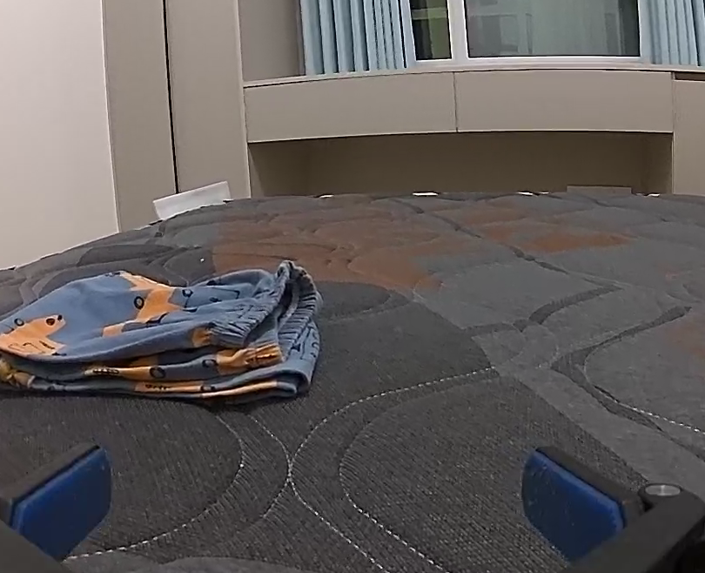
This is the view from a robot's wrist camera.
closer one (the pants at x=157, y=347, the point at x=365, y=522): point at x=365, y=522
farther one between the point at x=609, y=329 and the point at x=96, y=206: point at x=96, y=206
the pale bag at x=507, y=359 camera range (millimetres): No pale bag in view
